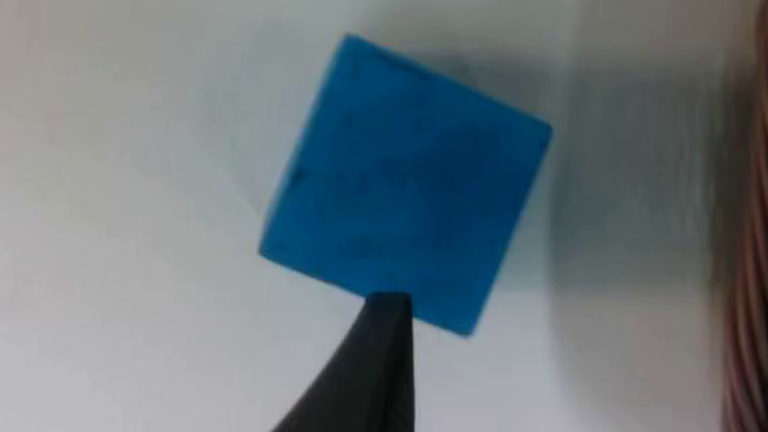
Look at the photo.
9 cm: is the blue cube at pixel <408, 180> wider than that? nope
distance camera the blue cube at pixel <408, 180>
In centimeters, please. about 17.3 cm
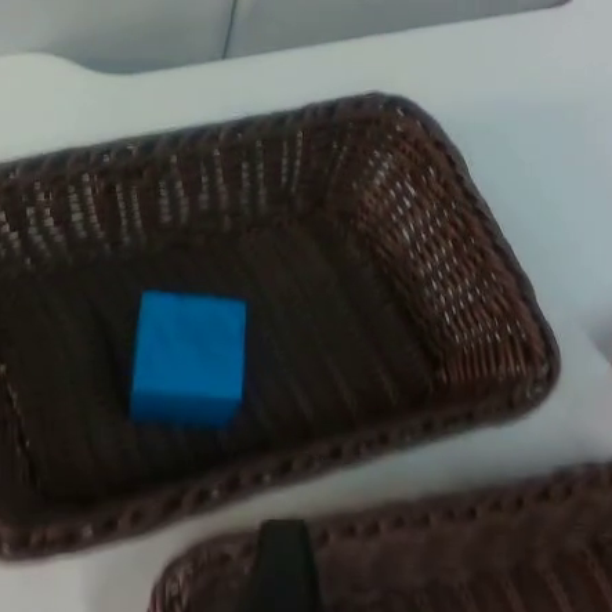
distance camera the blue cube at pixel <191, 335>
In centimeters, please. about 38.7 cm
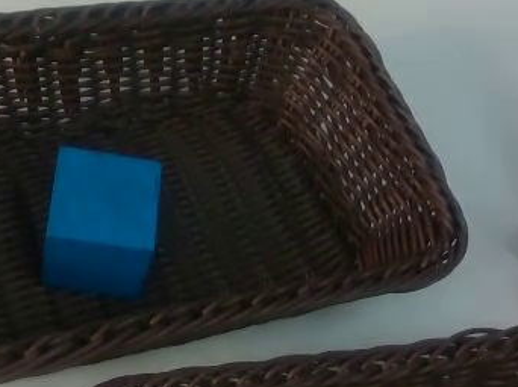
distance camera the blue cube at pixel <102, 226>
In centimeters, please. about 41.9 cm
